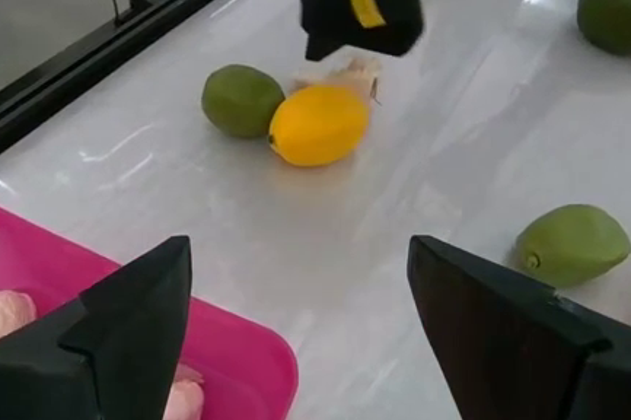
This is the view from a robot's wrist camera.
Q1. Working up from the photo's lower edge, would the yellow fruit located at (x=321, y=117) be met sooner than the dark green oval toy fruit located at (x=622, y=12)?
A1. yes

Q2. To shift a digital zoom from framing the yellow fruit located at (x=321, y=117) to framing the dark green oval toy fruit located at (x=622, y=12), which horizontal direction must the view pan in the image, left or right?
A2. right

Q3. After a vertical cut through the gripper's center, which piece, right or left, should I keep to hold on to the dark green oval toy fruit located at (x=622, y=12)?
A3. right

